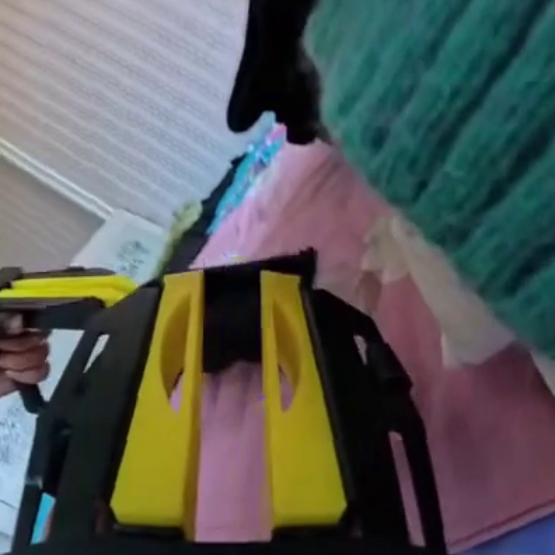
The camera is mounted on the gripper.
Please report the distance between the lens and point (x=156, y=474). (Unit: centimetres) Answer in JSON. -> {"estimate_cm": 6.2}
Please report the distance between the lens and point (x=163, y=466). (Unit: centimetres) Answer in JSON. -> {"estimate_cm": 6.4}
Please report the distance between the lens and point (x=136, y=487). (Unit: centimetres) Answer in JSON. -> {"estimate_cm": 6.0}
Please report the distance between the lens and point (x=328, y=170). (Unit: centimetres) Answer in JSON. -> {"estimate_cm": 51.1}
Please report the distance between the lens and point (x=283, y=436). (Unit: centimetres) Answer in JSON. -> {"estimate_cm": 7.2}
